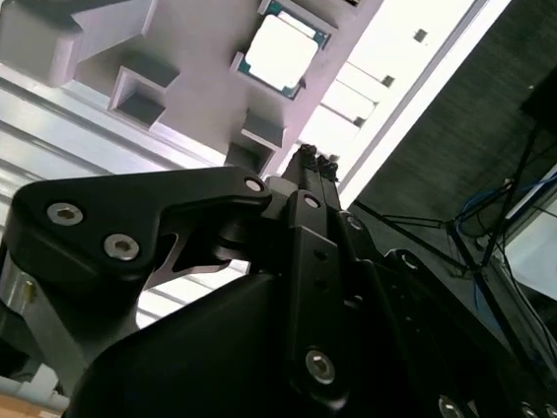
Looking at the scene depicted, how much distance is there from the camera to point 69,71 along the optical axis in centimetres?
17.7

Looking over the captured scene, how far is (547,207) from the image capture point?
1.169 metres

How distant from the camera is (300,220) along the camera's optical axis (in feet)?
0.350

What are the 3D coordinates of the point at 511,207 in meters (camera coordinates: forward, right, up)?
(1.084, 0.652, 0.004)

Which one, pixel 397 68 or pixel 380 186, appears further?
pixel 380 186

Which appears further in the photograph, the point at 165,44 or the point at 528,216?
the point at 528,216

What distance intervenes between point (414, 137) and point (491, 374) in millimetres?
1213

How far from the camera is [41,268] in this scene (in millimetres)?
70

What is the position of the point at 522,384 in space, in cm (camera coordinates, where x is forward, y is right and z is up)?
(8.8, 5.6, -4.0)

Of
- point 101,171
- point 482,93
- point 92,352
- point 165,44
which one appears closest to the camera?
point 92,352

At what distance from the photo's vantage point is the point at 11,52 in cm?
16.5

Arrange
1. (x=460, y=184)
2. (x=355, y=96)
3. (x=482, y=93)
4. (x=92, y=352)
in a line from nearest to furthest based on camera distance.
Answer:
(x=92, y=352) → (x=355, y=96) → (x=482, y=93) → (x=460, y=184)

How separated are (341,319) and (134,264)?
4.1cm

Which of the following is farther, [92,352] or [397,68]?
[397,68]

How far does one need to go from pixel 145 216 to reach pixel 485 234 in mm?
1435

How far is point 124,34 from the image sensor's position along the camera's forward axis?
0.833 ft

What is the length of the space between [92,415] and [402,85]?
12.32 inches

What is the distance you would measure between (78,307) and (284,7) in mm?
253

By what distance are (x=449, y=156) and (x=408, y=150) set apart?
134 millimetres

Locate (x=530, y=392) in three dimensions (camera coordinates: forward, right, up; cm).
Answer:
(8.7, 5.6, -4.1)

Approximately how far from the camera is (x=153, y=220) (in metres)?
0.083

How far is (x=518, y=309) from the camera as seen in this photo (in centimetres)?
102.2

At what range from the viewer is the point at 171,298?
0.452m
